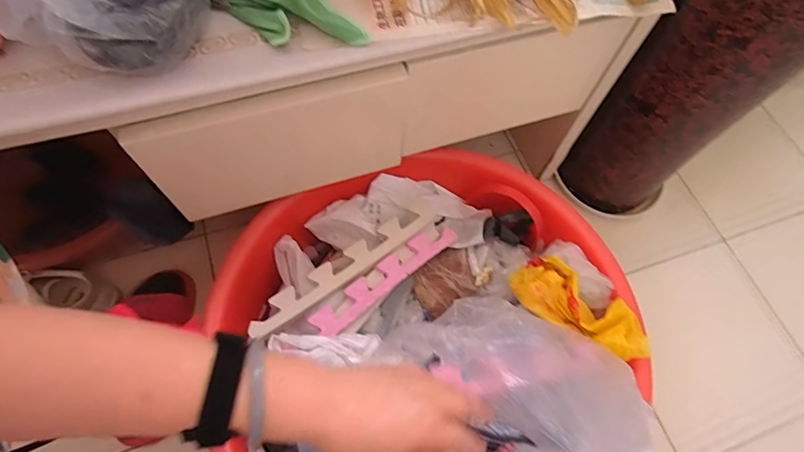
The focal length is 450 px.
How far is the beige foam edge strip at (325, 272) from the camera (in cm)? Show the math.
Opposite edges: (247, 331), (432, 210)
Physical size ≈ 29.2 cm
Size in pixels = √((432 - 247)² + (331 - 210)²) = 221 px
Depth = focal length × physical size / size in pixels = 450 × 29.2 / 221 = 59.5 cm
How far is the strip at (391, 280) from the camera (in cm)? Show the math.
Opposite edges: (318, 330), (447, 228)
Physical size ≈ 21.7 cm
Size in pixels = √((447 - 318)² + (330 - 228)²) = 164 px
Depth = focal length × physical size / size in pixels = 450 × 21.7 / 164 = 59.5 cm
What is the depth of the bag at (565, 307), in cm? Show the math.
Opposite edges: (515, 271), (649, 357)
Physical size ≈ 19.3 cm
Size in pixels = √((649 - 515)² + (357 - 271)²) = 159 px
Depth = focal length × physical size / size in pixels = 450 × 19.3 / 159 = 54.6 cm
